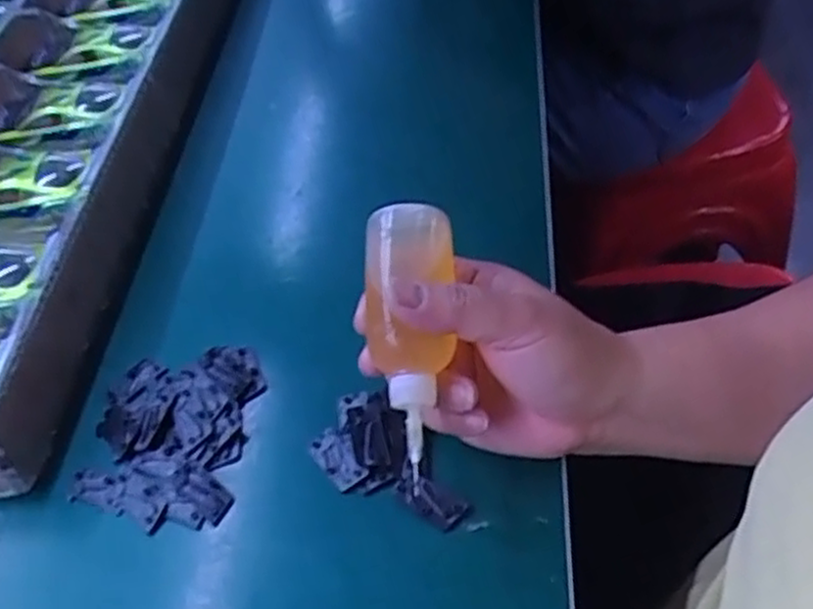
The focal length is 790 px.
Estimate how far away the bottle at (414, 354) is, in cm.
34.3
